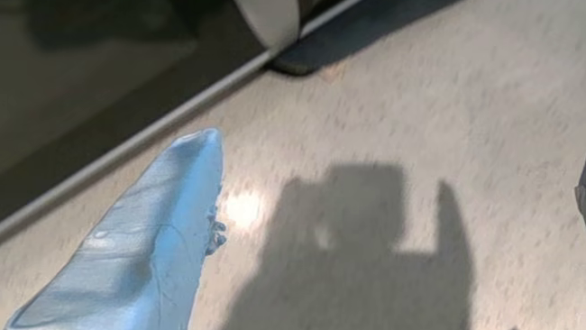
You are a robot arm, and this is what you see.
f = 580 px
**Question:** how far away is the surface at (417, 298) from the camera in this shot
A rough figure will do.
**Answer:** It's 346 mm away.

**Question:** Work out how far the surface at (216, 87) is from the camera's viewpoint. A rough figure will do.
**Answer:** Looks like 380 mm.

**Question:** How far off is the surface at (37, 199) from the surface at (237, 322)? A rough figure will do.
**Answer:** Approximately 144 mm.

